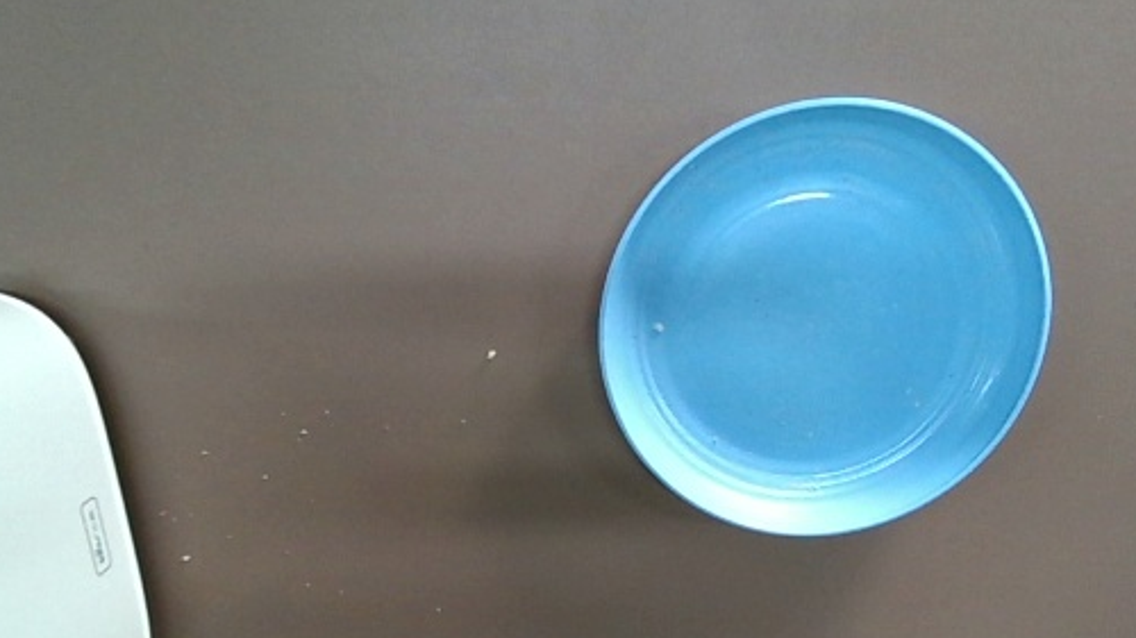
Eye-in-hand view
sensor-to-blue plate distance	40.8 centimetres.
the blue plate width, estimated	19.7 centimetres.
